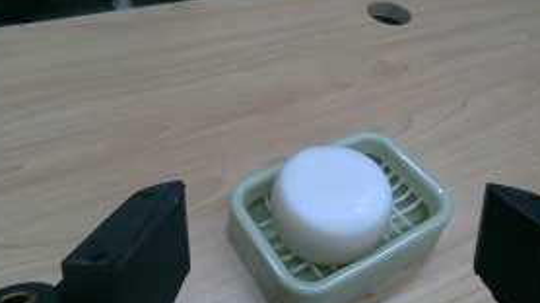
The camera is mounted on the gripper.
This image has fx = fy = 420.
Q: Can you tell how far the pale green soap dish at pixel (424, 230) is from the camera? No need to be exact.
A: 9 inches.
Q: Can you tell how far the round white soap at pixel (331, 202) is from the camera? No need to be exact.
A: 9 inches.
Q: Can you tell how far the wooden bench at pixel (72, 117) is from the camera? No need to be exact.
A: 12 inches.
